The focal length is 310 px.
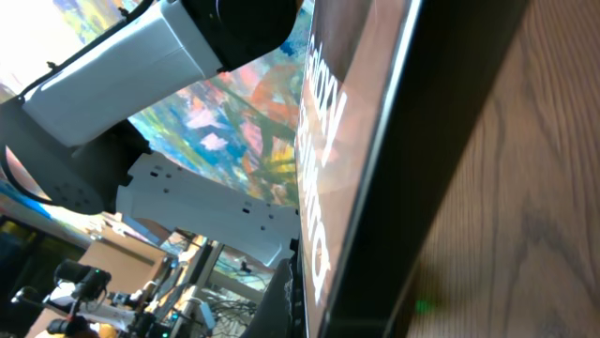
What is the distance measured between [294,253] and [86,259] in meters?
3.915

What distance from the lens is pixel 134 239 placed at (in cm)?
336.4

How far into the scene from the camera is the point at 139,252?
3.430 metres

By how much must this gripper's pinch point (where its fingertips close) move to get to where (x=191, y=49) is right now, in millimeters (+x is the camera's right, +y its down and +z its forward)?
(-66, -109, 96)

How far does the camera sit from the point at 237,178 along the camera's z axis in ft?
4.773

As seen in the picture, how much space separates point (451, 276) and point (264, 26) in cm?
33.5

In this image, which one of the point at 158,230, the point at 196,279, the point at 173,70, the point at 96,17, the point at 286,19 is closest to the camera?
the point at 286,19

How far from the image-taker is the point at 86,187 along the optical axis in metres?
0.272

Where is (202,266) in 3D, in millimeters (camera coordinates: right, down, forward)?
(-423, 443, 1363)

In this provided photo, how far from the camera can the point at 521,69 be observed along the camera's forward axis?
1.379 feet

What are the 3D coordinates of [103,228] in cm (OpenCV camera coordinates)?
(-212.7, 67.2, 331.7)

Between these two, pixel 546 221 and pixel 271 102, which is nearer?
pixel 546 221

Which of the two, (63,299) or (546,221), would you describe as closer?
(546,221)

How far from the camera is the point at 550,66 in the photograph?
0.382m

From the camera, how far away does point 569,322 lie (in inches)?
9.53

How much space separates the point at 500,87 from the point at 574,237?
0.250 meters

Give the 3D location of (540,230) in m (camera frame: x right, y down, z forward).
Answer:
(0.238, 0.062, 0.294)

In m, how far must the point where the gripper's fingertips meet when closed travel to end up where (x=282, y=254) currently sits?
0.244

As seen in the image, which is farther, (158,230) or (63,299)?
(158,230)

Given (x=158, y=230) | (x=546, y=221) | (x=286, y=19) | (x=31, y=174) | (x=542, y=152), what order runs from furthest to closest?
(x=158, y=230), (x=542, y=152), (x=546, y=221), (x=31, y=174), (x=286, y=19)

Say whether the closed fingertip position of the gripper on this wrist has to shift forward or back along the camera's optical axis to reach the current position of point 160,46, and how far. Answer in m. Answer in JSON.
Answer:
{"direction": "forward", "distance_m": 0.098}

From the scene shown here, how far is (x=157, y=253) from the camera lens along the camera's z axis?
135.93 inches

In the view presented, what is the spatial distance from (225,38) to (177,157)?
1.385 metres

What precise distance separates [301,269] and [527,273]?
305mm

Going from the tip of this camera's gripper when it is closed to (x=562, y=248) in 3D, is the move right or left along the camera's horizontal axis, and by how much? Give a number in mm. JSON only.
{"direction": "right", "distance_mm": 239}

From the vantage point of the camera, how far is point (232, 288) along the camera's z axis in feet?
4.880

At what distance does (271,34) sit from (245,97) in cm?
86.5
